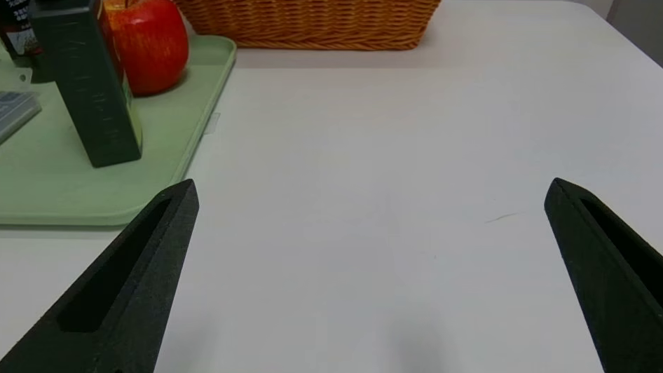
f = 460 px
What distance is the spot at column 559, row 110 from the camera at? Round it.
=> 37 centimetres
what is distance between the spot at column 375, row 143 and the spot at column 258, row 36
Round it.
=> 20 centimetres
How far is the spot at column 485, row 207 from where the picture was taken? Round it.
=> 28 centimetres
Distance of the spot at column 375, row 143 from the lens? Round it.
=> 33 centimetres
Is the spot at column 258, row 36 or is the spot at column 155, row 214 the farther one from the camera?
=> The spot at column 258, row 36
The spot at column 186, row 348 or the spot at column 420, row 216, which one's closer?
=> The spot at column 186, row 348
